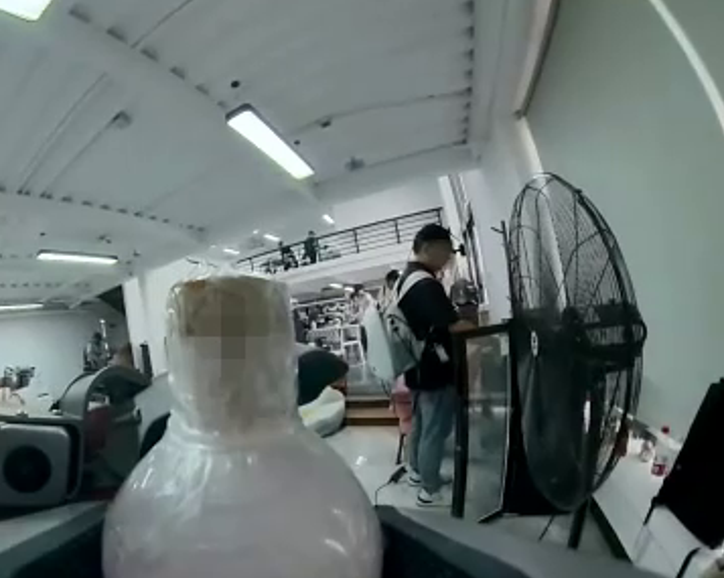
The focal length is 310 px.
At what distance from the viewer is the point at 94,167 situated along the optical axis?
2.15m

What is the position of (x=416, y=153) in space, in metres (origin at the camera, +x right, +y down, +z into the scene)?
(0.730, -1.690, 4.005)

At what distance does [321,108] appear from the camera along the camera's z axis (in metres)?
2.67

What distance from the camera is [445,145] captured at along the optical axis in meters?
3.91

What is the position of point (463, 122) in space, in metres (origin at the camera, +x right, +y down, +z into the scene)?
(1.167, -1.807, 3.427)

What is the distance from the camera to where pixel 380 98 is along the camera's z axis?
273.1 cm

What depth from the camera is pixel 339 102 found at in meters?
2.65

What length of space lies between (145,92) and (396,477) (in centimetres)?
331.4

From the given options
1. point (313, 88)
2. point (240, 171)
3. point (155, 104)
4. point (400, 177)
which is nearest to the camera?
point (155, 104)

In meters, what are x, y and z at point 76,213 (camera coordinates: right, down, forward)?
(-3.076, -1.063, 2.526)

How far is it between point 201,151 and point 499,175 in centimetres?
292.5

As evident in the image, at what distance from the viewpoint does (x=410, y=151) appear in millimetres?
3914

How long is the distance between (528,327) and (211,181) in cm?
341.7

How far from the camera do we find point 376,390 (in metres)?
4.09

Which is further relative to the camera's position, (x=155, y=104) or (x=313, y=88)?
(x=313, y=88)

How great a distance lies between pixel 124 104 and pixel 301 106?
1.41 meters

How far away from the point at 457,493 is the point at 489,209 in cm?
336.0

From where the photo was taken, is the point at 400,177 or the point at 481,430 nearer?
the point at 481,430

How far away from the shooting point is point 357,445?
111.79 inches

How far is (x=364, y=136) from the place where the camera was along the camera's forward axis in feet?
10.97

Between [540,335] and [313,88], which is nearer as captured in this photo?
[540,335]

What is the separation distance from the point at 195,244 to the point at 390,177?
3.16 meters

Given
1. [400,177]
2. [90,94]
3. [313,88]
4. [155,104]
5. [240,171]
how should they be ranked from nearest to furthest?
1. [90,94]
2. [155,104]
3. [313,88]
4. [240,171]
5. [400,177]
